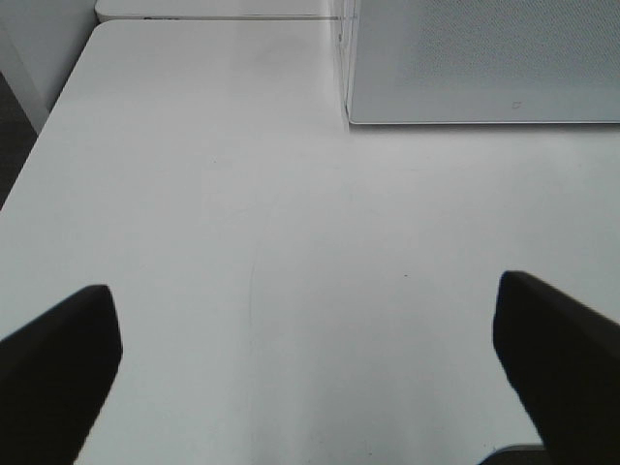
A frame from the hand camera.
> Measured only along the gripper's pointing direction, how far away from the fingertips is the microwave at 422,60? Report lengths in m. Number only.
0.39
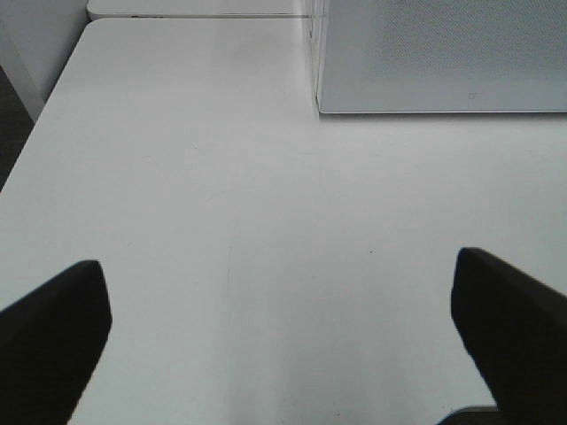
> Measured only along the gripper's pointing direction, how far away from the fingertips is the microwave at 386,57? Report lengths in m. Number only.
0.39
